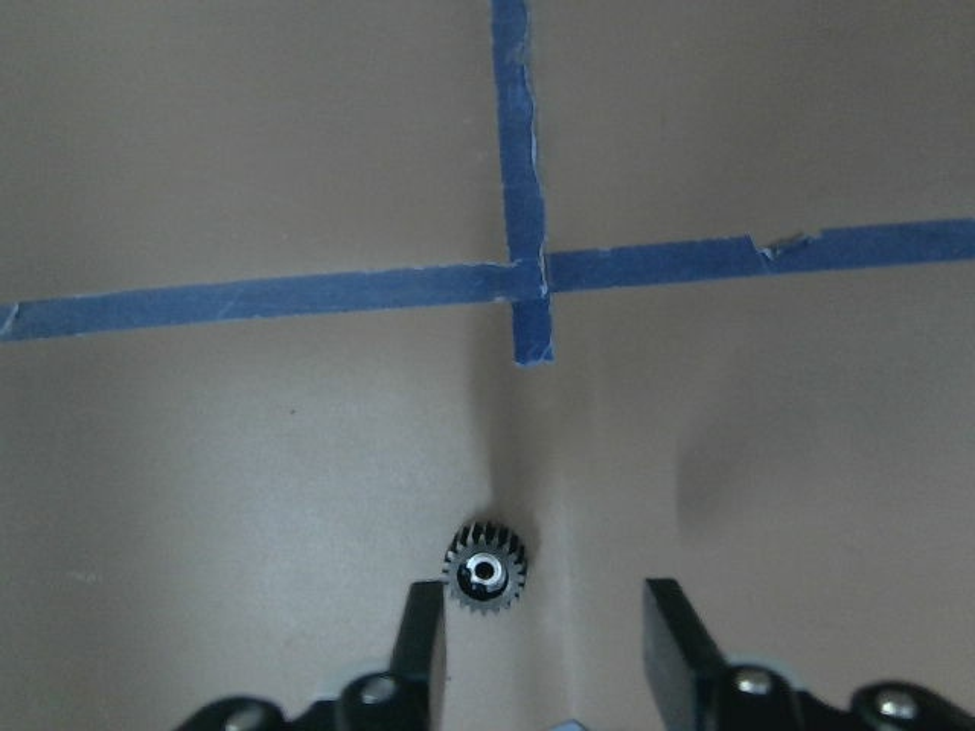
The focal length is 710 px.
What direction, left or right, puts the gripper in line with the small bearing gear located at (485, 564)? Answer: To bring the tool in line with the small bearing gear located at (485, 564), nudge it left.
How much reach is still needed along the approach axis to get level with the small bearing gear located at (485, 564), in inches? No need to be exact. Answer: The remaining forward travel before the fingers are even with the small bearing gear located at (485, 564) is 1 inch.
